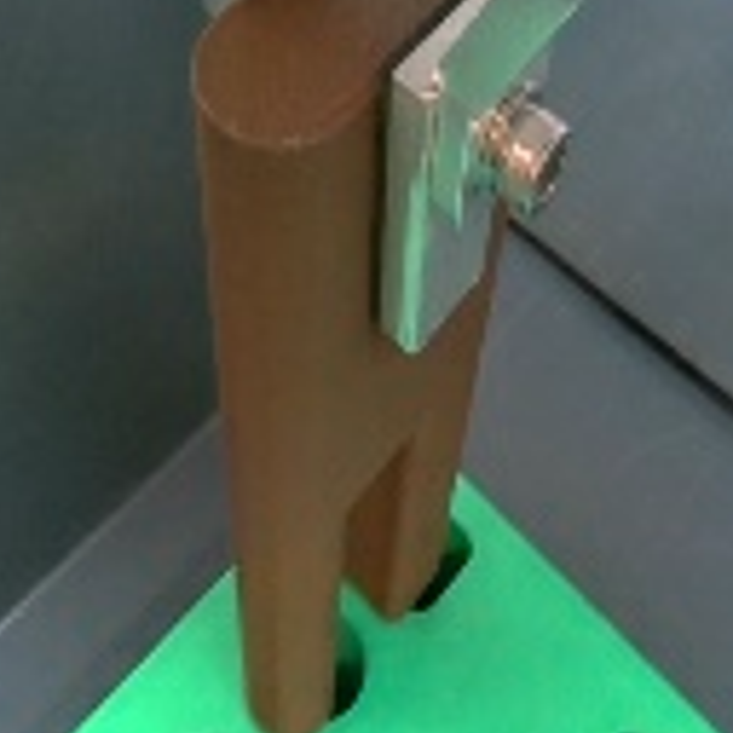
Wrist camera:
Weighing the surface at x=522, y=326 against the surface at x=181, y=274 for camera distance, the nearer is the surface at x=181, y=274.
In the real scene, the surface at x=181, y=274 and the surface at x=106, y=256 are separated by 3.2 centimetres, point to point.
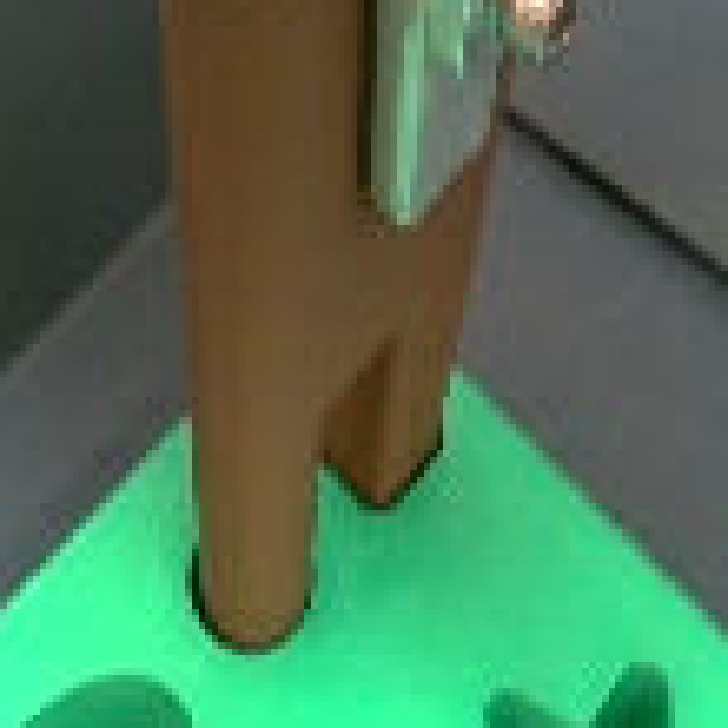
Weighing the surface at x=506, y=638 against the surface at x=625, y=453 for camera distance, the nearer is the surface at x=506, y=638.
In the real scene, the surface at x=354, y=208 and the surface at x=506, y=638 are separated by 10.0 centimetres, point to point.
